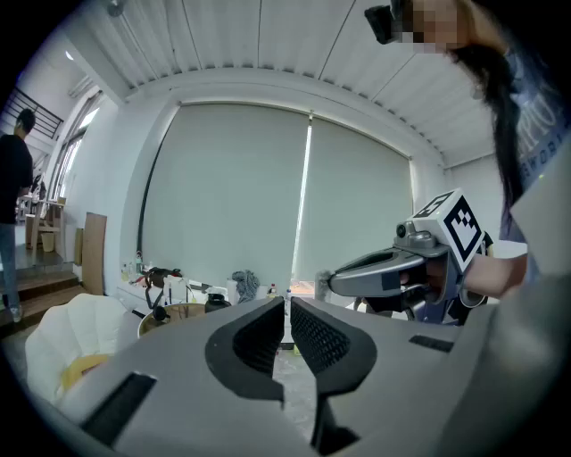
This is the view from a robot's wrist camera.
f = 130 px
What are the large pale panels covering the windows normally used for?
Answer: Blocking or reducing sunlight and providing privacy.
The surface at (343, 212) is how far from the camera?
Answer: 1.35 metres.
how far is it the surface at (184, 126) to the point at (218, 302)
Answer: 1.94 metres.
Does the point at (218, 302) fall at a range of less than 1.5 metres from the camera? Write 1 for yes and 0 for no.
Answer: 1
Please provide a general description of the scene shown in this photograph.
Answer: The photograph is a fisheye view of a bright indoor room with white walls, a ribbed white ceiling and large pale blinds covering the windows. Black gripper jaws occupy the foreground, while a person on the right holds a handheld device bearing a cube with black-and-white markers. Another person in dark clothing stands on the far left near some steps, and various small items are gathered below the blinds.
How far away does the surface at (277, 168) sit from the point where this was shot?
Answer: 1.27 metres.
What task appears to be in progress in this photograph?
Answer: Operating or demonstrating with handheld grippers, possibly to record data.
